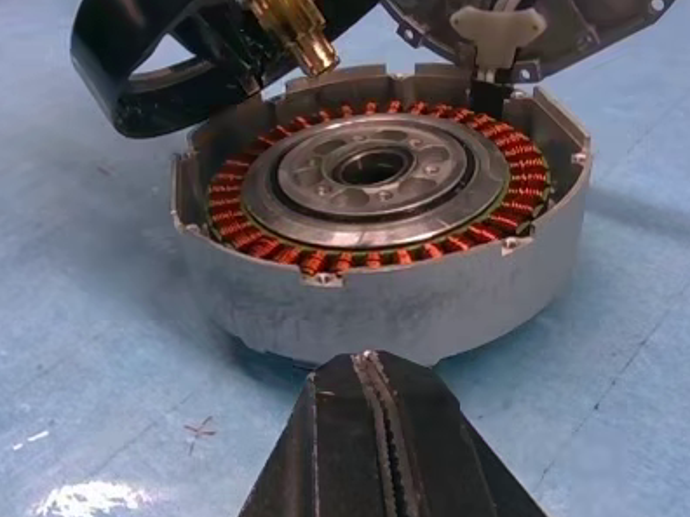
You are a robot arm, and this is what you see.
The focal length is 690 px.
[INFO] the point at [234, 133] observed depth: 0.19 m
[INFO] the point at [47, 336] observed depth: 0.17 m
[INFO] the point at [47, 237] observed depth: 0.21 m
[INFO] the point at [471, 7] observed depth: 0.18 m
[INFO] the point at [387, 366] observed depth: 0.09 m
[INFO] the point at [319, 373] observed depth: 0.09 m
